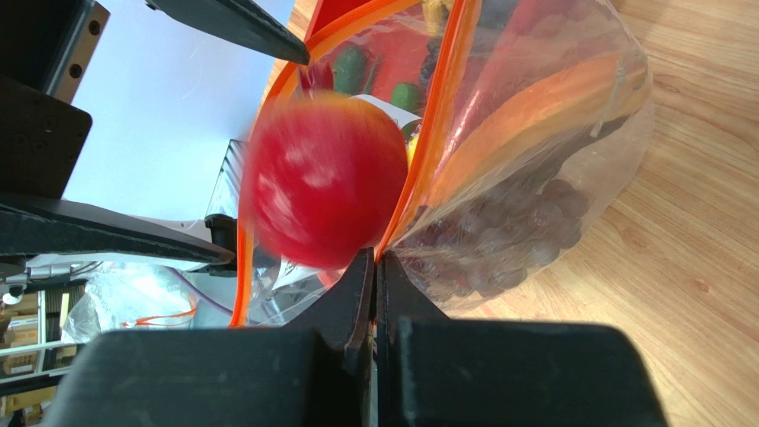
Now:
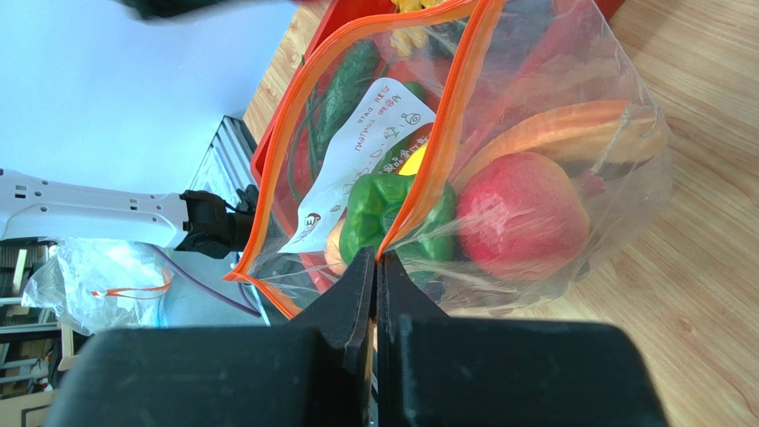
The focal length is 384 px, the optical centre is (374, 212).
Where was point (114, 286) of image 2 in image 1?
[143, 316]
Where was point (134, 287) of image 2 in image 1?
[162, 314]
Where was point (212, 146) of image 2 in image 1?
[222, 170]
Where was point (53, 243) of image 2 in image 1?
[86, 281]
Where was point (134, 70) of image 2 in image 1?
[140, 106]
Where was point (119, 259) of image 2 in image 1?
[147, 289]
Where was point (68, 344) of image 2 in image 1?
hidden
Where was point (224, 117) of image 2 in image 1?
[230, 141]
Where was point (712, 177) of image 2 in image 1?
[708, 129]
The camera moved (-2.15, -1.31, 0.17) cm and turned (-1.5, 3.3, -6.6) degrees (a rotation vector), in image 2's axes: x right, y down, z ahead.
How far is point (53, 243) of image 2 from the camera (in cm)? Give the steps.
Match in image 1: (86, 281)
Lens distortion: small
Without the rotation = (86, 281) rotated by (1.5, -3.3, 6.6) degrees = (45, 237)
Parallax in x = 45 − 53 = -8 px, too small to triangulate
Depth by eye ≈ 80.3 cm
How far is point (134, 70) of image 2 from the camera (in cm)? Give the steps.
Match in image 1: (140, 106)
Lens distortion: small
Without the rotation = (140, 106) rotated by (1.5, -3.3, 6.6) degrees = (122, 62)
Parallax in x = 122 − 134 = -12 px
Pixels from centre = 122 − 374 = -252 px
Depth = (focal length × move right − pixels from centre × move ahead) ÷ parallax = (384 × (-2.15) − (-252) × 0.17) ÷ (-12) = (-825.6 − (-42.84)) ÷ (-12) = -782.76 ÷ (-12) = 65.2 cm
